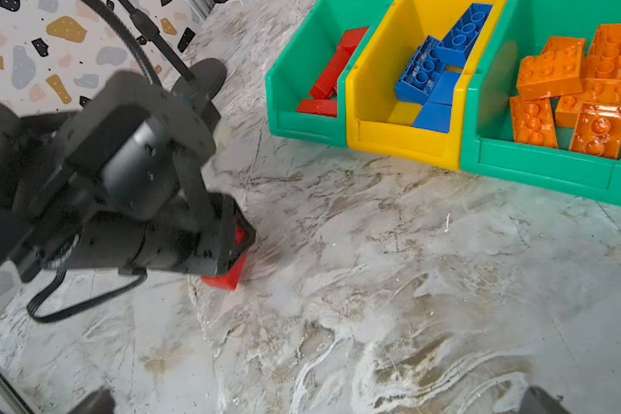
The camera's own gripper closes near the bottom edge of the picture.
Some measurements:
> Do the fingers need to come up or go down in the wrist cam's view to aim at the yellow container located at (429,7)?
up
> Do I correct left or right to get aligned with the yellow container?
right
